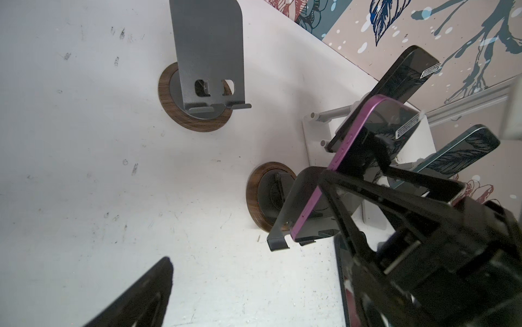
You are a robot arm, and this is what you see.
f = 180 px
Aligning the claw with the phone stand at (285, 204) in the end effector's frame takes 2.6 centimeters right and 3.6 centimeters down.
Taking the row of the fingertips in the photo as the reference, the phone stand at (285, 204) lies above it.
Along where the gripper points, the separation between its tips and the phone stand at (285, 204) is 8.7 centimeters.
